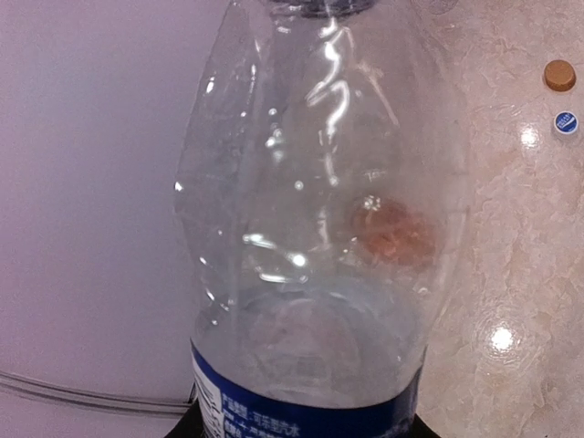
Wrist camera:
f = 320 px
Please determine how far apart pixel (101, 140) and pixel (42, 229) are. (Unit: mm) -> 199 millimeters
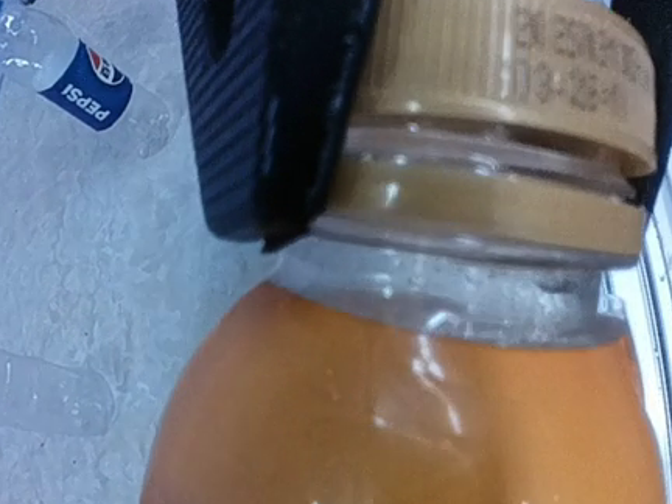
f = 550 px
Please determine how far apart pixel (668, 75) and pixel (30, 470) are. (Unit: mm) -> 595 millimeters
